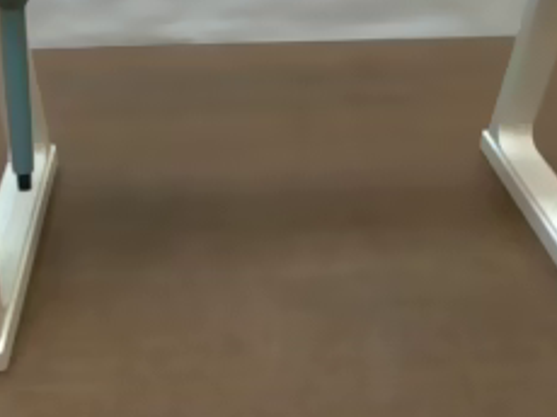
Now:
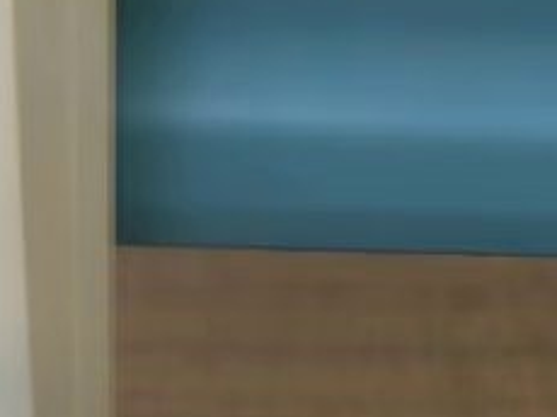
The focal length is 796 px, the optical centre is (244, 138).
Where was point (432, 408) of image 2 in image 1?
[286, 127]
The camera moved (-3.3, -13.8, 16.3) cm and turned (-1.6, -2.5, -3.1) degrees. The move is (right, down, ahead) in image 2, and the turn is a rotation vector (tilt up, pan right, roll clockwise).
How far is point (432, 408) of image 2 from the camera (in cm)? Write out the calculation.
In image 1: (286, 127)
Lens distortion: small
With the camera's turn undone = (286, 127) rotated by (1.6, 2.5, 3.1) degrees = (322, 108)
Parallax in y = 108 - 408 = -300 px
Pixels from centre = 108 - 138 = -30 px
Depth = (focal length * move down - pixels from centre * move ahead) / parallax = (796 * (-13.8) - (-30) * 16.3) / (-300) = (-10984.8 - (-489)) / (-300) = -10495.8 / (-300) = 35.0 cm
